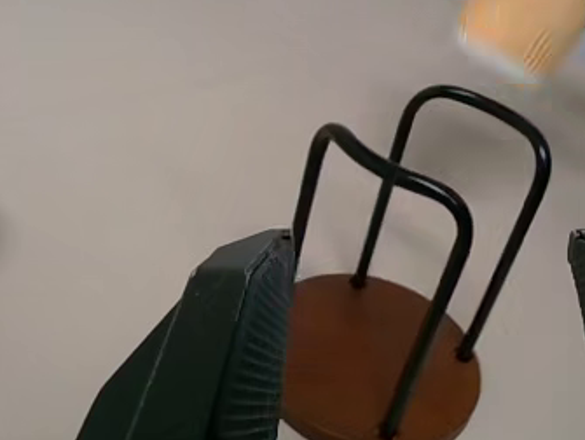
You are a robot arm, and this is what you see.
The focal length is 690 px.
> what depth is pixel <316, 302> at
Roughly 0.320 meters.
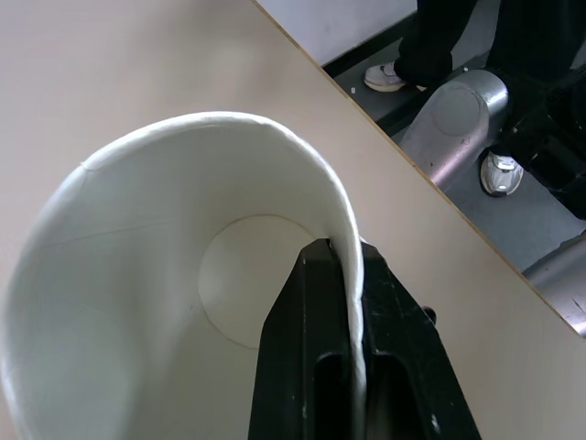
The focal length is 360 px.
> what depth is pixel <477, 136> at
Roughly 0.337 meters.
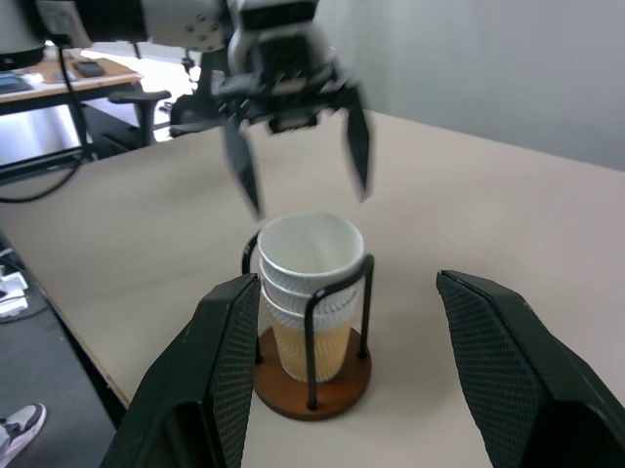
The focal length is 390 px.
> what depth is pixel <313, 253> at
Roughly 0.296 meters.
